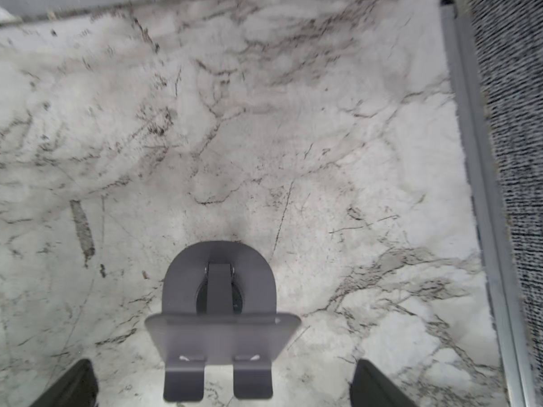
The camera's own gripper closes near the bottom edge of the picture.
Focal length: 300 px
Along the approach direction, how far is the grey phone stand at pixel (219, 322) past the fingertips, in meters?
0.02

